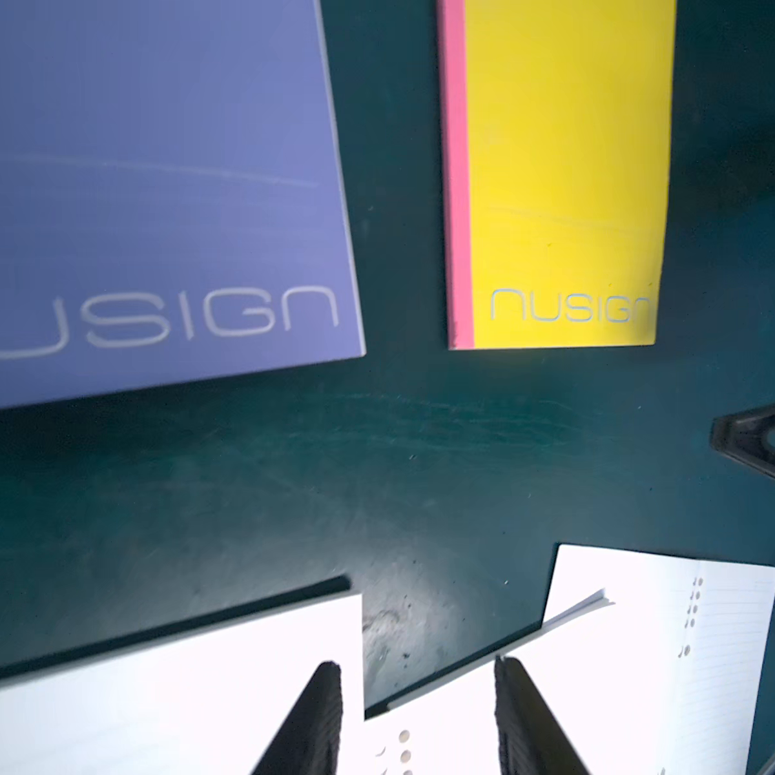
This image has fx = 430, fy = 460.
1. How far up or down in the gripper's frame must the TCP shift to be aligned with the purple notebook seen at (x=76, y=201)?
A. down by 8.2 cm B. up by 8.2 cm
B
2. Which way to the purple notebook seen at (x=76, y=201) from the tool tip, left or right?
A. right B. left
B
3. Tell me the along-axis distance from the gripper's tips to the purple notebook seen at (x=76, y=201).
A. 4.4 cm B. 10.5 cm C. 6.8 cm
C
